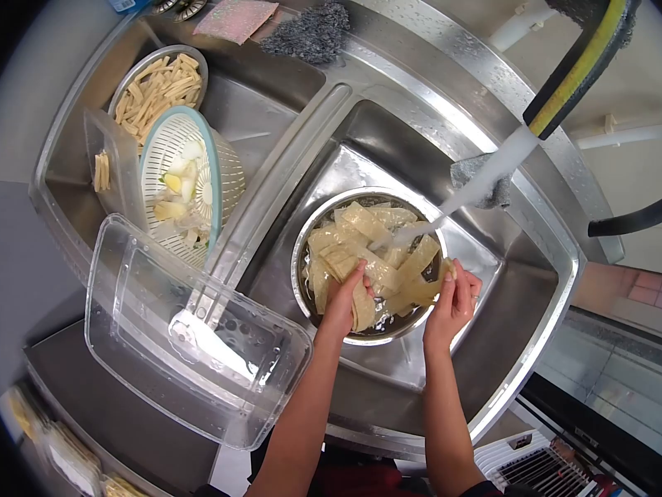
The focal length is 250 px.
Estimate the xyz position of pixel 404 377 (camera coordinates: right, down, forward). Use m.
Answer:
(0.174, 0.317, 0.545)

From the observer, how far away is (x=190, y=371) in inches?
11.72

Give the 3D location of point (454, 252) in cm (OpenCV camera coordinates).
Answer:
(28.3, 0.9, 53.4)

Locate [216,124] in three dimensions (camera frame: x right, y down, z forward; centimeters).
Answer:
(-25.8, -27.1, 47.3)

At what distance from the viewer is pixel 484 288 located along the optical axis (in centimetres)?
57.4

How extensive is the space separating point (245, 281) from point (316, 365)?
236 mm

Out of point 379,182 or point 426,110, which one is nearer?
point 426,110

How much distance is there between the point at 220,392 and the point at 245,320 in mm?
131

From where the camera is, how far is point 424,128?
300mm

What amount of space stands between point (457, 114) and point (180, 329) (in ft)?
1.62

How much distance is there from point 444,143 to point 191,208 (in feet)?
1.52

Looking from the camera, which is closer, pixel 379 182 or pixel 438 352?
pixel 438 352

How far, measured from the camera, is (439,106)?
0.30m

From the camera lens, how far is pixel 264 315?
0.835ft

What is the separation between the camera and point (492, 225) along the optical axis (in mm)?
519

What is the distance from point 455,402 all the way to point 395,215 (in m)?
0.33

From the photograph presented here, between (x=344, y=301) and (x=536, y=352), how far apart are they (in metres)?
0.41

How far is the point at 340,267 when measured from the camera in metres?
0.40

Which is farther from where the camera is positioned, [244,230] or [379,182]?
[379,182]

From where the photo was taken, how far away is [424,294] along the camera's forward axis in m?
0.46

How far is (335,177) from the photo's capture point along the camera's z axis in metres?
0.48
